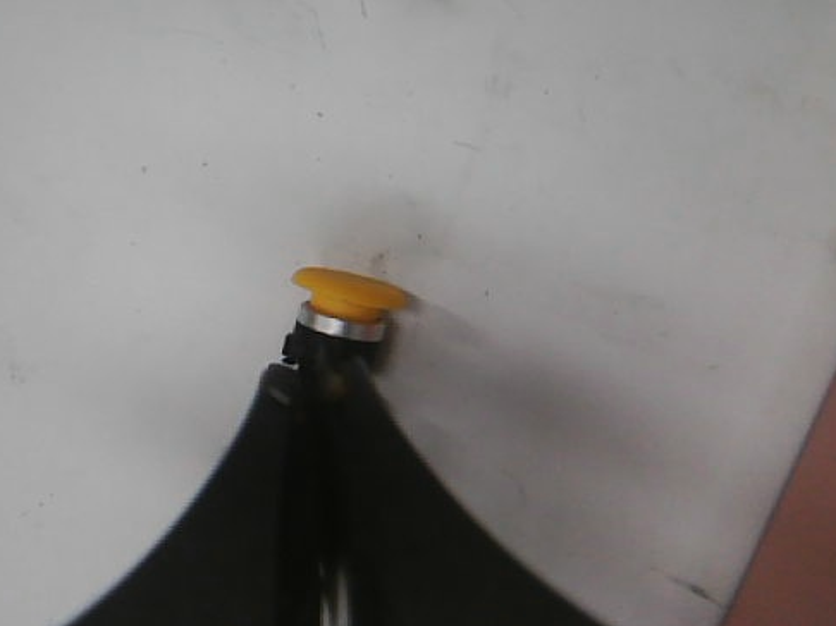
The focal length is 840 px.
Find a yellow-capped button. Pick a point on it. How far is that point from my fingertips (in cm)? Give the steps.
Where the fingertips would meet: at (322, 431), depth ~ 11.7 cm
Yellow-capped button: at (350, 296), depth ~ 26.0 cm
Forward = object depth - fingertip depth = 26.0 - 11.7 = 14.3 cm
Right of the fingertips ~ 1.2 cm
Down from the fingertips ~ -0.2 cm
Straight-line distance = sqrt(forward**2 + right**2 + down**2) = sqrt(14.3**2 + 1.2**2 + (-0.2)**2) = 14.4 cm
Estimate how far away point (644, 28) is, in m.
0.29
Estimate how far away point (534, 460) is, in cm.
28.8
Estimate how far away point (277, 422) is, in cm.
9.5
